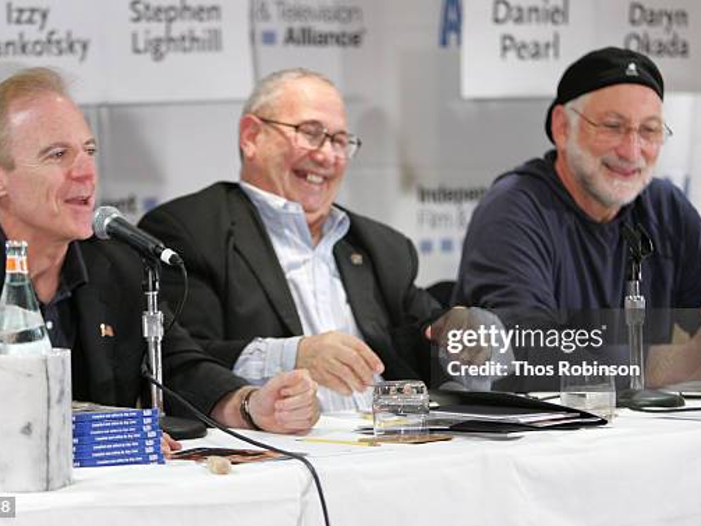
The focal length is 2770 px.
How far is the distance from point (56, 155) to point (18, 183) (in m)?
0.10

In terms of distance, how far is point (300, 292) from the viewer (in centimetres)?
745

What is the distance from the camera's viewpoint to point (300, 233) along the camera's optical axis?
7.52 meters

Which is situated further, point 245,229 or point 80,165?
point 245,229

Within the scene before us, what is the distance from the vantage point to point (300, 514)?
4.02 metres

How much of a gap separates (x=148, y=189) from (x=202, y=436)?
4038mm

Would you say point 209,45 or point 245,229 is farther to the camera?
point 209,45

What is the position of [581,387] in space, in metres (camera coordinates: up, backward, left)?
(-0.25, -5.53, -0.46)

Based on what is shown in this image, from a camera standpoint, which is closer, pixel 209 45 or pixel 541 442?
pixel 541 442

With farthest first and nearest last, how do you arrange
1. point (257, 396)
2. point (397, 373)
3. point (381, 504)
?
1. point (397, 373)
2. point (257, 396)
3. point (381, 504)

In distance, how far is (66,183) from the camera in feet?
19.1

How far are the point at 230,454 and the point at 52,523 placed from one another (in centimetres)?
77

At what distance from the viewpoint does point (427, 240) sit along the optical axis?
984 cm

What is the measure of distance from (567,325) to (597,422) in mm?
494

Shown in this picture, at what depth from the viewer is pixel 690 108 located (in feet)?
34.5

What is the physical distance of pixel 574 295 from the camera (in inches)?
304

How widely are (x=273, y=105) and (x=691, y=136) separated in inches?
121

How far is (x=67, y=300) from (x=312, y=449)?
1404 millimetres

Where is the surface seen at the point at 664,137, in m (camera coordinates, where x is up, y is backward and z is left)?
(0.36, -8.04, -0.91)

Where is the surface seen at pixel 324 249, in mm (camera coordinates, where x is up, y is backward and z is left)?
(38, -7578, 72)

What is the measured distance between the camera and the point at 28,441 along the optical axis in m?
3.70

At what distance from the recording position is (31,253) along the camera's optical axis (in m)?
5.81

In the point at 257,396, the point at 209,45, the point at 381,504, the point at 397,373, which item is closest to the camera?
the point at 381,504
